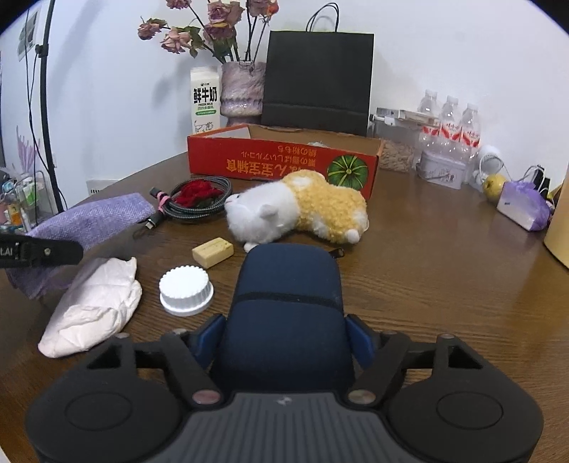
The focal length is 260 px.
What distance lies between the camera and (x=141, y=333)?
0.501 feet

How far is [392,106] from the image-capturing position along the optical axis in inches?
22.13

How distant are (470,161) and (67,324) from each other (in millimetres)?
791

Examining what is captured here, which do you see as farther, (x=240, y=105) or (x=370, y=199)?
(x=240, y=105)

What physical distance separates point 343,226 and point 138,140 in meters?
0.93

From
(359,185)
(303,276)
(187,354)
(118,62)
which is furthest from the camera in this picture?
(118,62)

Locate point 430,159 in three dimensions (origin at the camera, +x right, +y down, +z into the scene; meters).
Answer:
(0.318, -0.215, 0.490)

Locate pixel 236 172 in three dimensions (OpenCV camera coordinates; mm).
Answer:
(-80, -139, 411)

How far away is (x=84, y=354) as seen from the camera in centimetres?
12.8

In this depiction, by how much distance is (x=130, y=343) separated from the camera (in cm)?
7.6

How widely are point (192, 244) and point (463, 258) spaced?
11.57 inches

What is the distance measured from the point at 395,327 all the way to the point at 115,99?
1.14 metres

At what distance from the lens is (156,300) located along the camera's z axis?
0.18 m

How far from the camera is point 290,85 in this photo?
514 mm

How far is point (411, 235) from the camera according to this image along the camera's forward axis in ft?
0.94

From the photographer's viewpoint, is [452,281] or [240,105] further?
[240,105]

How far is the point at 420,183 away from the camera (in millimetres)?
487

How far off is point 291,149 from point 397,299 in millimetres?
261

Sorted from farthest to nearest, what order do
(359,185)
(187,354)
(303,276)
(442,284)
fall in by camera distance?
(359,185) > (442,284) > (303,276) > (187,354)

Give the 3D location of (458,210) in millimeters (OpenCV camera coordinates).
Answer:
(301, -82, 383)

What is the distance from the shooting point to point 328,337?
0.12 m

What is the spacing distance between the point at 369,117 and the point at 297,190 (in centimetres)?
40.3

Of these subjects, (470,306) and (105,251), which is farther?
(105,251)
